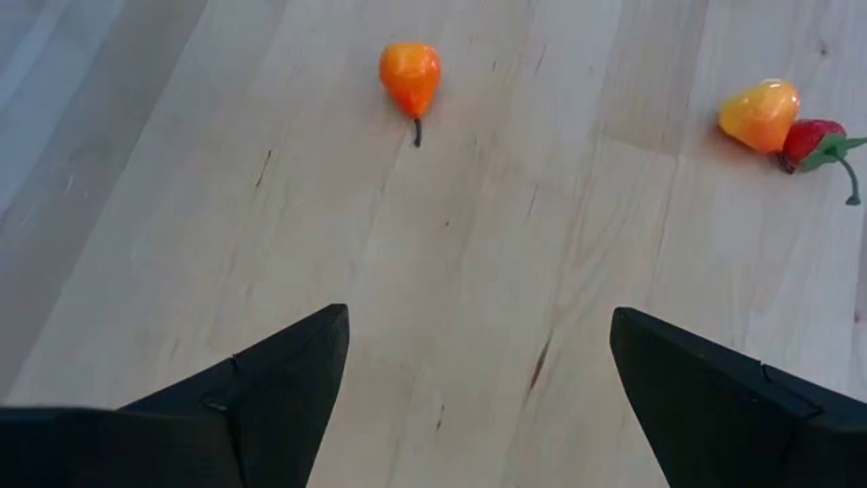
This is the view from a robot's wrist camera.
Question: From the camera's view, which side of the orange pear-shaped fruit @ 411,58 should you push, left or right, to slide it away from the strawberry @ 817,147?
Answer: Right

Question: Would it be wrong to deny that the strawberry @ 817,147 is to the left of the orange pear-shaped fruit @ 411,58, from the camera's perspective?
Answer: No

